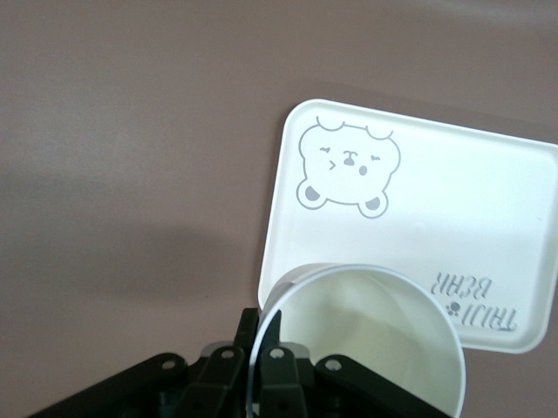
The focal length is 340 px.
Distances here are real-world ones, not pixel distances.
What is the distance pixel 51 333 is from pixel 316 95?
0.344 metres

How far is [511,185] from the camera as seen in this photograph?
35.2cm

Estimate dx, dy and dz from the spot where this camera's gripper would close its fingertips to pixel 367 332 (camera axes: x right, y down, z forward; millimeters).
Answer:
(59, 5, 25)

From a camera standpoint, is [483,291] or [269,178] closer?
[269,178]

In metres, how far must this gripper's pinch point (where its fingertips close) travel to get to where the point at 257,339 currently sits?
0.039

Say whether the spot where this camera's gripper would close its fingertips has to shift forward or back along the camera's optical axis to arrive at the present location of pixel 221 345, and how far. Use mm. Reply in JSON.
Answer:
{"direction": "back", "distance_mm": 37}

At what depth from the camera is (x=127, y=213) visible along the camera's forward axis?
32.0 cm

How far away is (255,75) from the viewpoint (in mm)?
323

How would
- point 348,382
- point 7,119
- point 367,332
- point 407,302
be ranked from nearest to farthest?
1. point 348,382
2. point 407,302
3. point 367,332
4. point 7,119

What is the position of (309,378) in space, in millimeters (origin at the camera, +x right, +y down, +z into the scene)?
(9, 55, 111)

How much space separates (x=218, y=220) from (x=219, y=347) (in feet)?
0.694

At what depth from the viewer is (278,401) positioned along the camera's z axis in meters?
0.087

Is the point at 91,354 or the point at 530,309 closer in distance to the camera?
the point at 91,354

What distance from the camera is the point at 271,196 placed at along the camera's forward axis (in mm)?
331

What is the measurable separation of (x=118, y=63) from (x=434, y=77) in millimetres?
307

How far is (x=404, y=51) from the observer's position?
334 mm

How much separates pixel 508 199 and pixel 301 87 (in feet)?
0.810

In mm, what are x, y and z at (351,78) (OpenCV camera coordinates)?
(69, -132, 331)

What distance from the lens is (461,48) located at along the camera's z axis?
1.113ft

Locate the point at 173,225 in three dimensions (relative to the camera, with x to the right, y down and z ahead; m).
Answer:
(-0.104, 0.012, 0.325)

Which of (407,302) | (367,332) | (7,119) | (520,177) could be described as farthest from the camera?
(520,177)

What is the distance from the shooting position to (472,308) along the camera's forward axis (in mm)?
357

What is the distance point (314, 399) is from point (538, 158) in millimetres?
375

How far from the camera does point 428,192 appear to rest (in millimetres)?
344

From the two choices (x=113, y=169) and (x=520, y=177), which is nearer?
(x=113, y=169)

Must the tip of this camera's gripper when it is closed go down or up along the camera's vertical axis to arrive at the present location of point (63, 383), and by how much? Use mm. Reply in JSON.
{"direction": "down", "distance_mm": 104}

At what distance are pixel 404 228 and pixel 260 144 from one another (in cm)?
16.8
